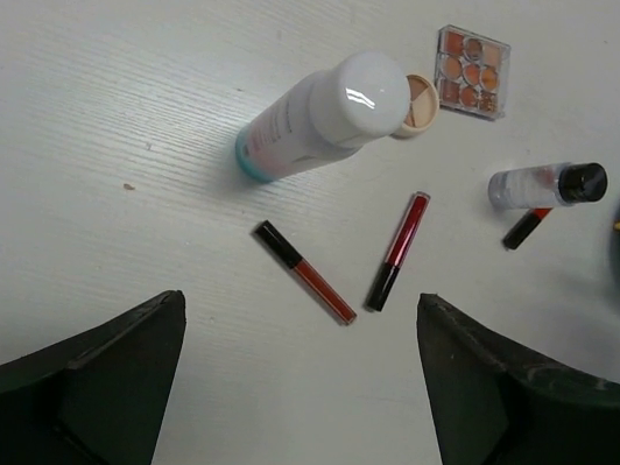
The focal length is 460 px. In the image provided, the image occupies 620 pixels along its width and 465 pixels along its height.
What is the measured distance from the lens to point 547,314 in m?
0.444

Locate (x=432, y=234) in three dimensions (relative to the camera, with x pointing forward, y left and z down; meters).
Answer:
(0.391, -0.105, 0.002)

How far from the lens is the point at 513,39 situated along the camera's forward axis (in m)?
0.423

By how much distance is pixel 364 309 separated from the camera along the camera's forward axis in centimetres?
36.6

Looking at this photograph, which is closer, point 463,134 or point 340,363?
point 340,363

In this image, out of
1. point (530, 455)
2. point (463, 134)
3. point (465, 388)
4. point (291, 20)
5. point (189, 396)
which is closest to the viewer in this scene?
point (530, 455)

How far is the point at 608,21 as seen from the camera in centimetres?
47.2

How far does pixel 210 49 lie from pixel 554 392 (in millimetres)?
310

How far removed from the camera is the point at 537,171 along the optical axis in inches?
14.53

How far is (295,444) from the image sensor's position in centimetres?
34.4

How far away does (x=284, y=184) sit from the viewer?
0.340 meters

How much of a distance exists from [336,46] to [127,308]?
244 mm

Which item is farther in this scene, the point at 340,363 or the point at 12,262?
the point at 340,363

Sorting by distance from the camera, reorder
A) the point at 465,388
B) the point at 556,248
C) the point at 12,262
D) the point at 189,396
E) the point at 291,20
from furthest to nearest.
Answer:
the point at 556,248 > the point at 291,20 > the point at 189,396 > the point at 12,262 > the point at 465,388

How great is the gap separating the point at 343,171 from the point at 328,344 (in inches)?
5.31

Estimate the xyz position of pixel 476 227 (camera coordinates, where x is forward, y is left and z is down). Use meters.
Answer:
(0.408, -0.149, -0.004)

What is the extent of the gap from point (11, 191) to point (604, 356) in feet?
1.828

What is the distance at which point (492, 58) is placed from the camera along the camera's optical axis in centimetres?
40.8

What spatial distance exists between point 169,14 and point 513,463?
1.061 feet

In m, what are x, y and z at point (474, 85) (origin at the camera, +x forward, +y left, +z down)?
(0.401, -0.144, -0.128)

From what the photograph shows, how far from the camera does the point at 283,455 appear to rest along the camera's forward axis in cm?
34.1

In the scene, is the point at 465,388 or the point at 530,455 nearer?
the point at 530,455

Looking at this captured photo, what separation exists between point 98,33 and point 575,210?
1.461 ft
